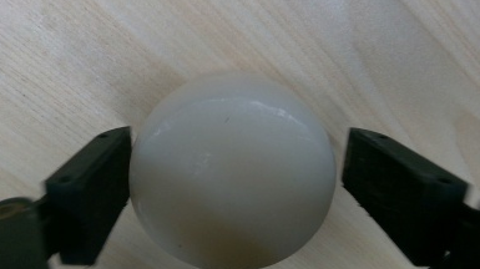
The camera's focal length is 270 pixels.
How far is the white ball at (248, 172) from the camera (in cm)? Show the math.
Physical span ≈ 6.0 cm
Edge pixels: (130, 172), (334, 172)
Span in the image = 334 − 130 = 204 px
Distance from the camera = focal length × physical span ÷ span in the image = 270 × 6.0 ÷ 204 = 7.9 cm
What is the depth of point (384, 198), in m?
0.076
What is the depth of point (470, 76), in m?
0.109
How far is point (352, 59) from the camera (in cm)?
10.6
